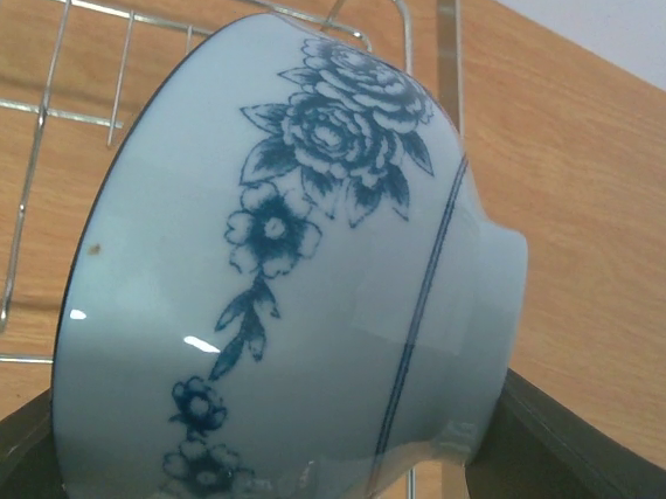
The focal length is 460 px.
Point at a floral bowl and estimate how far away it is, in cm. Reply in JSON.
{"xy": [293, 300], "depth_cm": 6.3}
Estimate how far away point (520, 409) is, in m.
0.073
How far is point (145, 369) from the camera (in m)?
0.063
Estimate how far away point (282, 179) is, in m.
0.066
